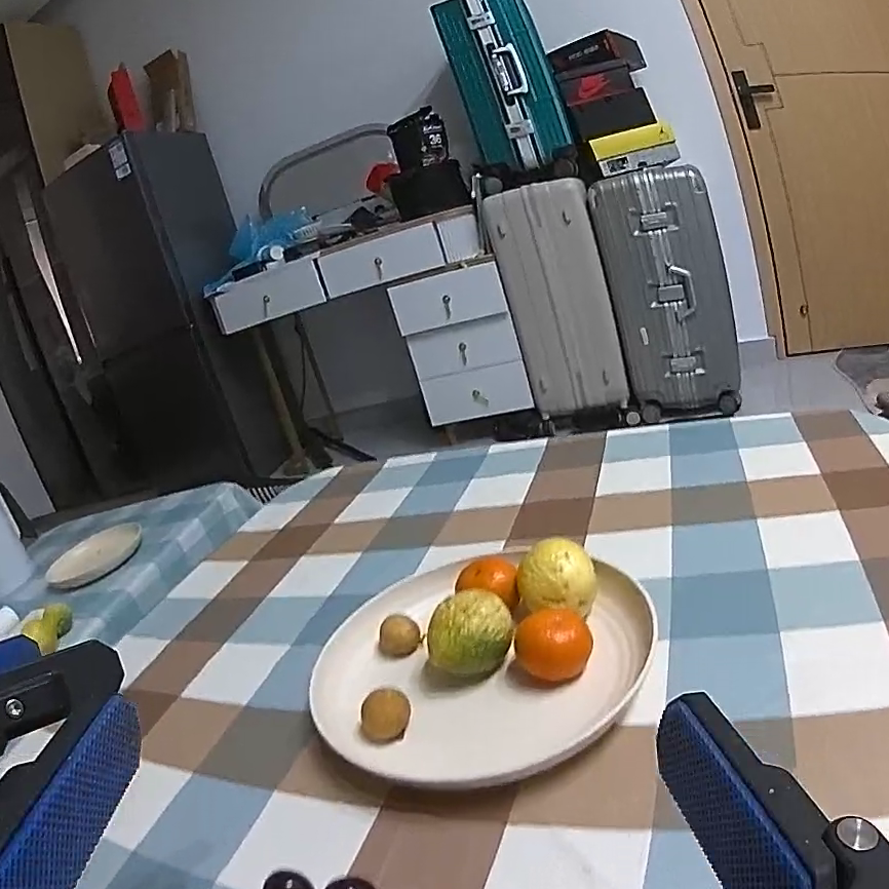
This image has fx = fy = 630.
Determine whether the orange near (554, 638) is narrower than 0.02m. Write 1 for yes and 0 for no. 0
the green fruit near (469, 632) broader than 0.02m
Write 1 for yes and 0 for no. 1
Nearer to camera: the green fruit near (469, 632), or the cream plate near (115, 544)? The green fruit is in front.
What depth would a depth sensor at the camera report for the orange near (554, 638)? Close to 0.320m.
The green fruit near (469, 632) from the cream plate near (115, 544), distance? roughly 0.885m
